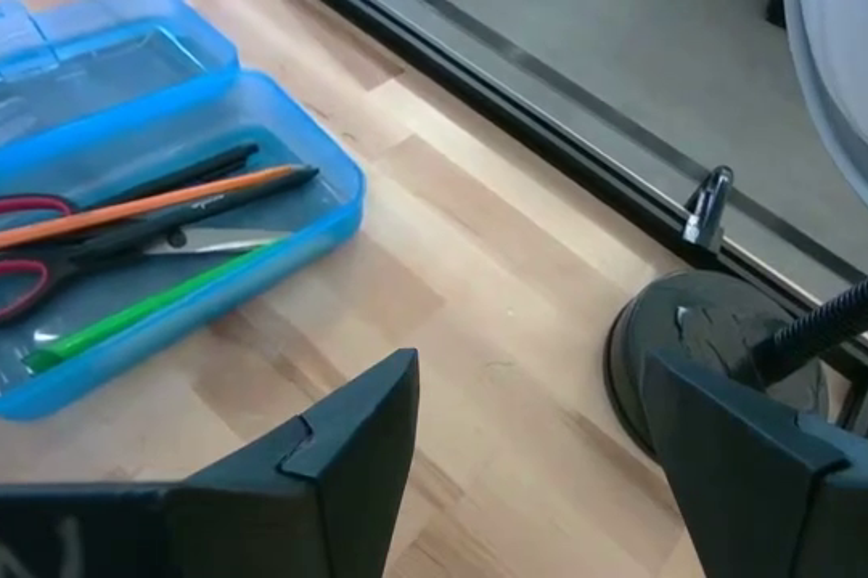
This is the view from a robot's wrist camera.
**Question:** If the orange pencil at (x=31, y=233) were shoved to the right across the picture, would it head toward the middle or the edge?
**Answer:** the middle

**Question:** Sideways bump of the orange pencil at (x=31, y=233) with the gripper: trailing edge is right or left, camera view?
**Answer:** right

